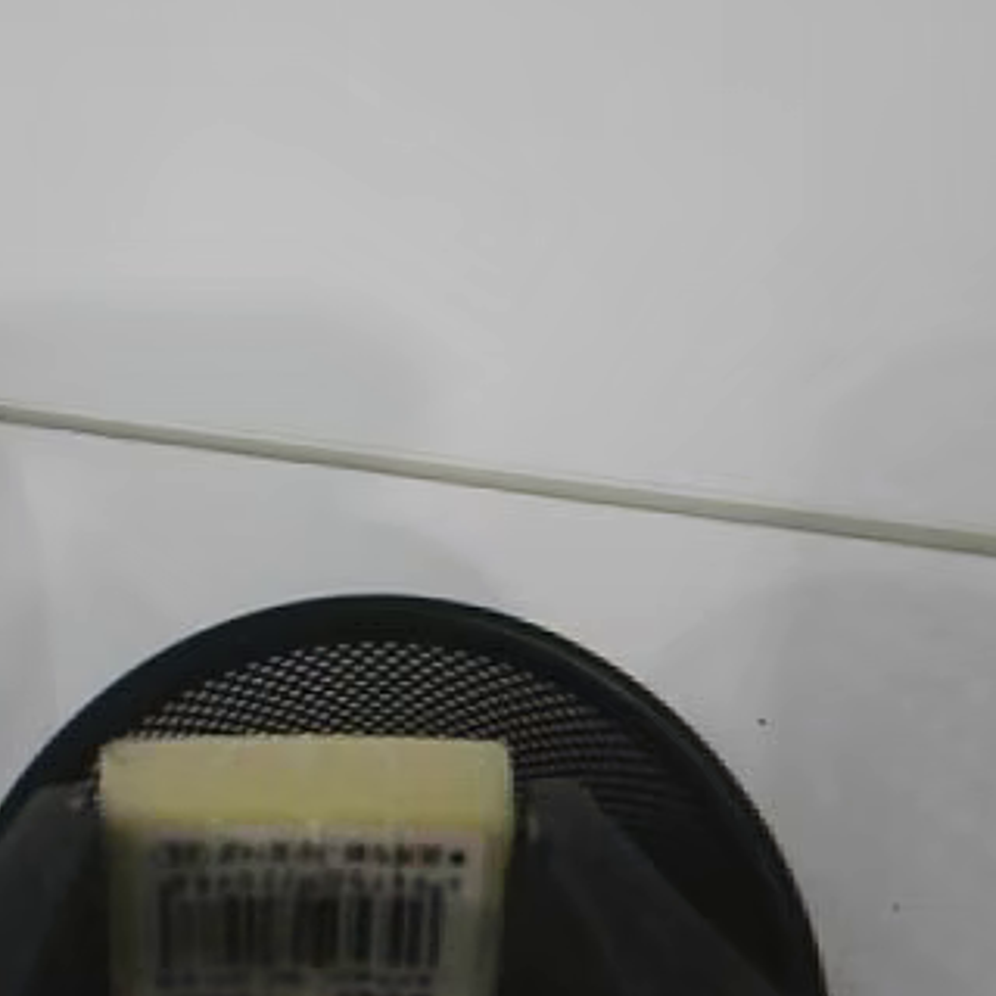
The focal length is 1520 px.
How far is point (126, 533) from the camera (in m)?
0.29
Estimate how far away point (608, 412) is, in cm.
29.3
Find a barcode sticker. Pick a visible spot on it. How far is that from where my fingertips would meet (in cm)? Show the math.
Where the fingertips would meet: pixel (295, 829), depth: about 12.1 cm
Barcode sticker: pixel (281, 929), depth: about 11.4 cm
Forward = object depth - fingertip depth = 11.4 - 12.1 = -0.7 cm
Right of the fingertips: about -0.1 cm
Down from the fingertips: about 0.6 cm
Total distance = sqrt(forward^2 + right^2 + down^2) = sqrt((-0.7)^2 + (-0.1)^2 + 0.6^2) = 0.9 cm
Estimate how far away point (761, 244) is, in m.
0.31
